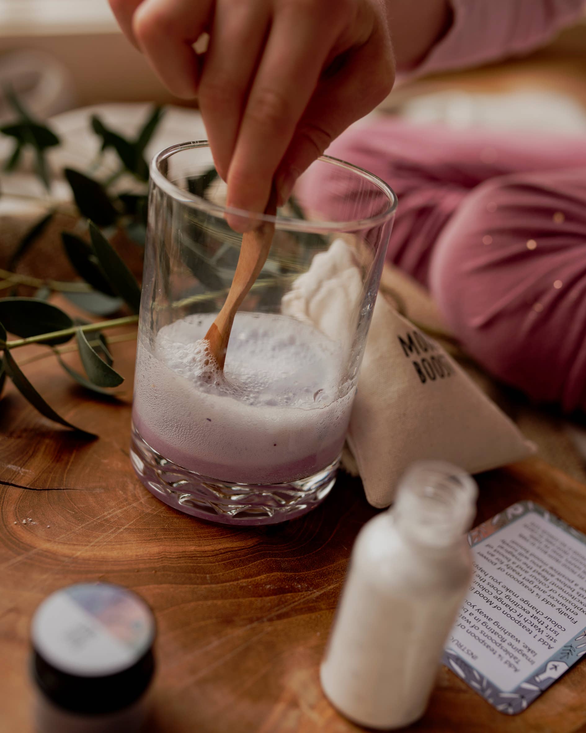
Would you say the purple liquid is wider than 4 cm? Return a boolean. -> true
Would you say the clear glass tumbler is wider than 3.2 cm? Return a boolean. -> true
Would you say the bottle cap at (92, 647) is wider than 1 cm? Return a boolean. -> true
